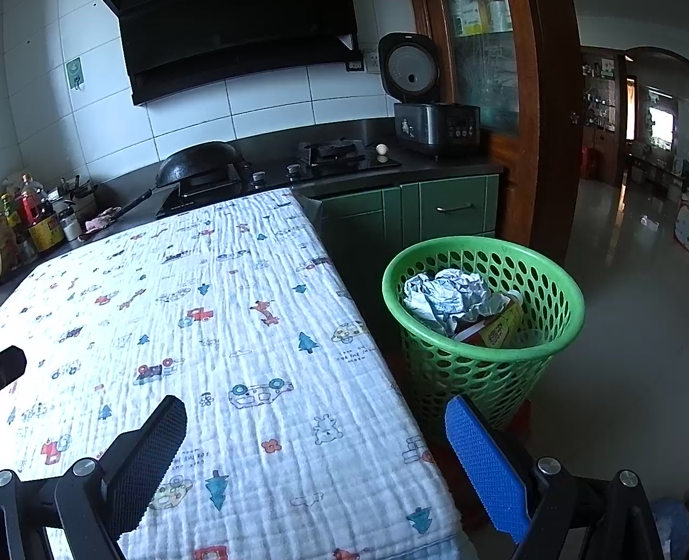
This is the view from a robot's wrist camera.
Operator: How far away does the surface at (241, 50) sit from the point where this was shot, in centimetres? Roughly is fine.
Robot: Looks like 98 centimetres.
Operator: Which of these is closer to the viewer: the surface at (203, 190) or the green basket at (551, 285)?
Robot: The green basket at (551, 285), I think.
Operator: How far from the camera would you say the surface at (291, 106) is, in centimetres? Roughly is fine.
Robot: I'd estimate 120 centimetres.
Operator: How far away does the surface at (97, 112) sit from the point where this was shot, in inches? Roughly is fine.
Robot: It's about 36 inches away.
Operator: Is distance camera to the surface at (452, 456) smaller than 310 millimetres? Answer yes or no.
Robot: no
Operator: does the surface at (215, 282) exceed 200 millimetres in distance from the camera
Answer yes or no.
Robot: yes
